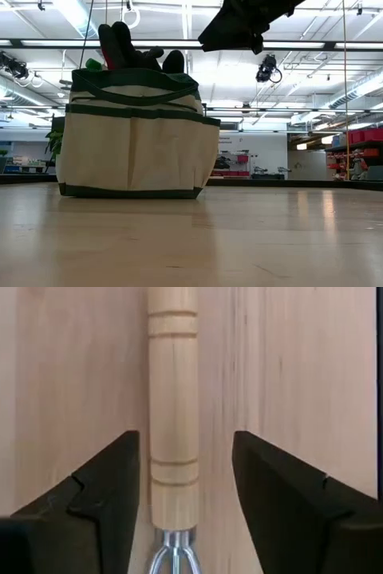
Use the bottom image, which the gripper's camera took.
How close are the fingertips to the wooden-handled hand fork at (172, 351), distance-wise? Use centimetres. Roughly is fine. 4 centimetres
